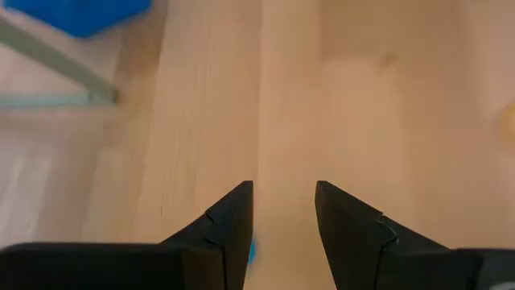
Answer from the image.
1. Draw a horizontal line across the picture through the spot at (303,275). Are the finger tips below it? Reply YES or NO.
NO.
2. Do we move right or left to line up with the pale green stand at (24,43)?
left
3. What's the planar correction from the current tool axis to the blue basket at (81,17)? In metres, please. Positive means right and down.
(-0.18, -0.09)
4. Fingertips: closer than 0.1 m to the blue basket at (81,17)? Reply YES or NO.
NO.
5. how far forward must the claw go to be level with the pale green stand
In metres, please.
0.07
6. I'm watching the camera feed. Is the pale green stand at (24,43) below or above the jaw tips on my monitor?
Above.
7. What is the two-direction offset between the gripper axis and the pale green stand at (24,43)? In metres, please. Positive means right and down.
(-0.16, -0.06)
